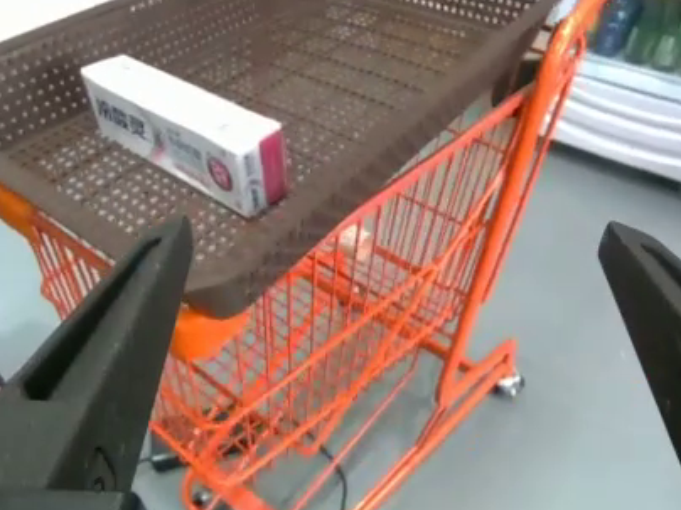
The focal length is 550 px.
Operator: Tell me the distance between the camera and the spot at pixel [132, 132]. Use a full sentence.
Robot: The spot at pixel [132, 132] has a depth from the camera of 479 mm.
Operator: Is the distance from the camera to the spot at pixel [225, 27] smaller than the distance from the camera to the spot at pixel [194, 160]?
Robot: nope
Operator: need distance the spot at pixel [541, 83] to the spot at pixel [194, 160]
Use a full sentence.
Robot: Measured in 3D, the distance from the spot at pixel [541, 83] to the spot at pixel [194, 160] is 324 mm.
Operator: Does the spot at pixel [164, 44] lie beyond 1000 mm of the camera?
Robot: nope
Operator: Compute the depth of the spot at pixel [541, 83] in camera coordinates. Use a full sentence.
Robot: The camera sees the spot at pixel [541, 83] at a depth of 509 mm.
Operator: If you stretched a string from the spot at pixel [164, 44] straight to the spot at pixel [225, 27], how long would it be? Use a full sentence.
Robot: Measured in 3D, the distance from the spot at pixel [164, 44] to the spot at pixel [225, 27] is 88 mm.
